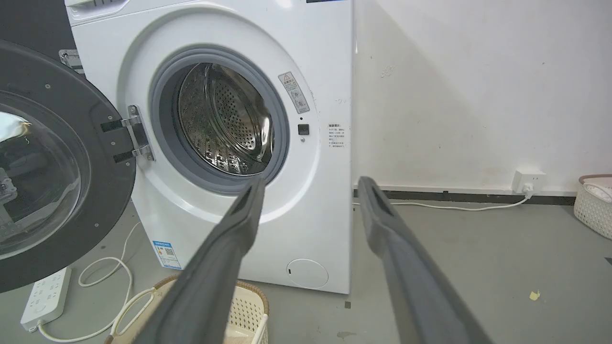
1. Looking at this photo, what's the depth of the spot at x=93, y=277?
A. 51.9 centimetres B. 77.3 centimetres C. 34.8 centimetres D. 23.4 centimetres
B
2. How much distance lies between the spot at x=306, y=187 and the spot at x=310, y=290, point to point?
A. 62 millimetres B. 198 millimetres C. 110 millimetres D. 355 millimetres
D
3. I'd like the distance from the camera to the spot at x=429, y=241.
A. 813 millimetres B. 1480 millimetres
A
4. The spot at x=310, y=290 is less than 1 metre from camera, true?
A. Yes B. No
A
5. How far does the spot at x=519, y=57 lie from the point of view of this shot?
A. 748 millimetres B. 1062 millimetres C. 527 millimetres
A
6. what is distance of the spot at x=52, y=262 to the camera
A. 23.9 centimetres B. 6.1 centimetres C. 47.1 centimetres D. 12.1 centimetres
C
